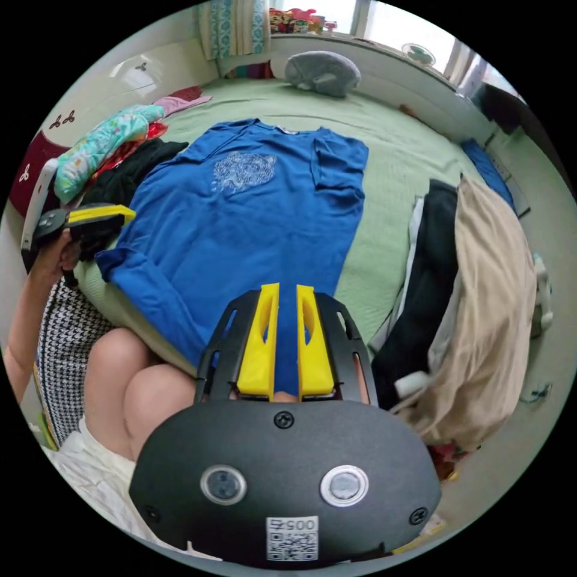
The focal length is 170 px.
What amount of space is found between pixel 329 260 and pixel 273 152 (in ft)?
0.824

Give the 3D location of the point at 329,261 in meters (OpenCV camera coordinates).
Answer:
(0.048, -0.037, 0.202)

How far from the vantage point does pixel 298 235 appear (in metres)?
0.215

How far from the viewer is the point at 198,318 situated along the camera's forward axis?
18.9 centimetres

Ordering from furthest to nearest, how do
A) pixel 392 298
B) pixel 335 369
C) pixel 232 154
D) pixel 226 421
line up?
pixel 232 154
pixel 392 298
pixel 335 369
pixel 226 421

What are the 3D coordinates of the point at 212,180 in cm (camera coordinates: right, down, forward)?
(-13.6, -19.5, 23.7)

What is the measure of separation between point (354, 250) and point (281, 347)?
15.4 centimetres

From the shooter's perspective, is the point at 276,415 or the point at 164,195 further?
the point at 164,195

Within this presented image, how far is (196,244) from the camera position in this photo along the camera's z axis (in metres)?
0.213

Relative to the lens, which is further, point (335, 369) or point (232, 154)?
point (232, 154)

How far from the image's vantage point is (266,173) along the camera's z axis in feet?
0.806

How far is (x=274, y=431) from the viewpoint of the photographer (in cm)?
4.1

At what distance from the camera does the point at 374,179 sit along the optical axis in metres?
0.249

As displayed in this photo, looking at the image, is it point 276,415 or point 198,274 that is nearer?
point 276,415

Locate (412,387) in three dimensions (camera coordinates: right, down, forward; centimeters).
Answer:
(10.8, 8.5, 10.9)

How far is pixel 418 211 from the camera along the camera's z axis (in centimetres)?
20.4

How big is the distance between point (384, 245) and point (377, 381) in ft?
0.579

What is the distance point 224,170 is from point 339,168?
0.689 feet

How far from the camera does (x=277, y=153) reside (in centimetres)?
25.8

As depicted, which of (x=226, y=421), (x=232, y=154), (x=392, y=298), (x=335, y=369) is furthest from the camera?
(x=232, y=154)

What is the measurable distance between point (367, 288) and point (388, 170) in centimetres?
27.6

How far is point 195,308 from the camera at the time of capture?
0.192 meters

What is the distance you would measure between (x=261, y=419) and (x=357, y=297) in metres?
0.182
